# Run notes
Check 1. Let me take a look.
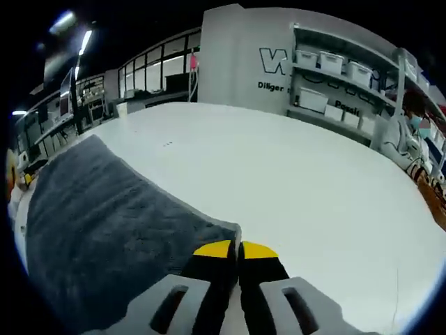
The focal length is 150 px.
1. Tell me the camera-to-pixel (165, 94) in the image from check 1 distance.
219.9 centimetres
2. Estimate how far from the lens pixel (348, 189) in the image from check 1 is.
22.2 centimetres
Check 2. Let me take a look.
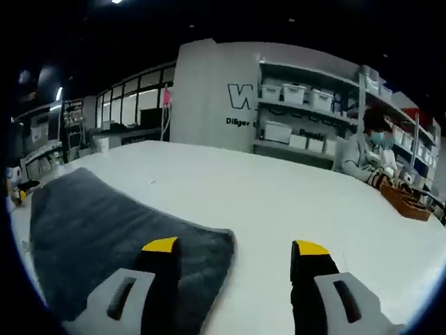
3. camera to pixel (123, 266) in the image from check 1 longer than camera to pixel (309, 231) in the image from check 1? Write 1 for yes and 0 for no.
0
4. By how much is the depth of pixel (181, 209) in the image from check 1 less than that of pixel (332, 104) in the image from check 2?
170.9 centimetres
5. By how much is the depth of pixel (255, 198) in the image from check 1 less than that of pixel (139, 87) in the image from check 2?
316.3 centimetres
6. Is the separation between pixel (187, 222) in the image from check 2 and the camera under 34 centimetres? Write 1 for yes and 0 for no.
1
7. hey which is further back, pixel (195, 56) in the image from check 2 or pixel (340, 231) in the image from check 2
pixel (195, 56) in the image from check 2
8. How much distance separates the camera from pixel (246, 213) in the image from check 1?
17.5 centimetres
